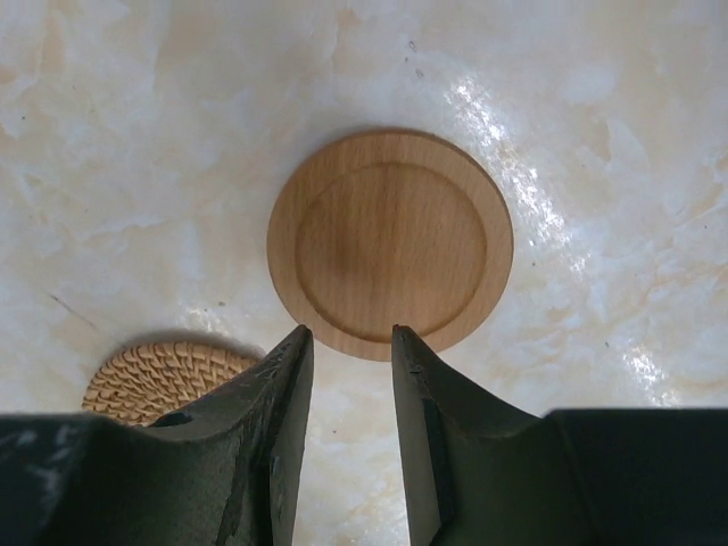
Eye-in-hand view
Compute the depth of the point at [90, 195] in camera coordinates.
16.4 centimetres
Compute the depth of the rattan coaster seen at [159, 370] in camera coordinates.
18.6 centimetres
Compute the depth of the point at [251, 24] in camera coordinates.
14.1 centimetres
Compute the depth of the light wood coaster seen at [390, 241] in camera coordinates.
16.2 centimetres
Compute the depth of the desk seen at [114, 114] in camera coordinates.
15.3 centimetres
